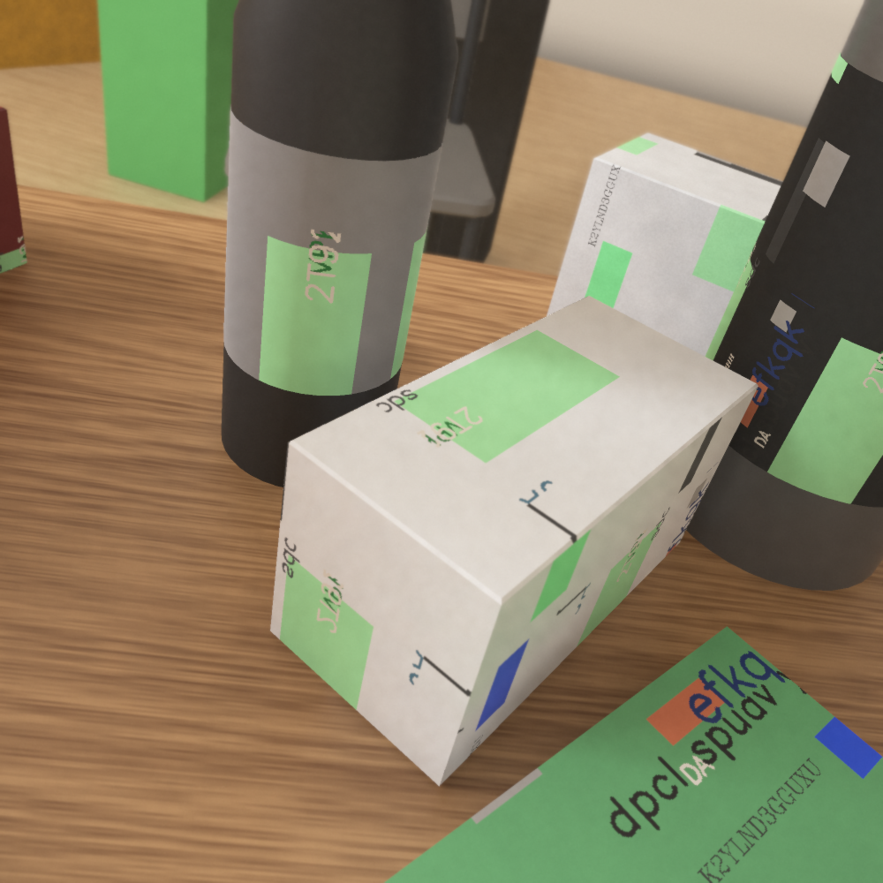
What is the real-world size of the box @ (x=493, y=519) at its longest? Answer: 15 cm
What's the z-distance of the box @ (x=493, y=519) from the camera? Answer: 18 cm
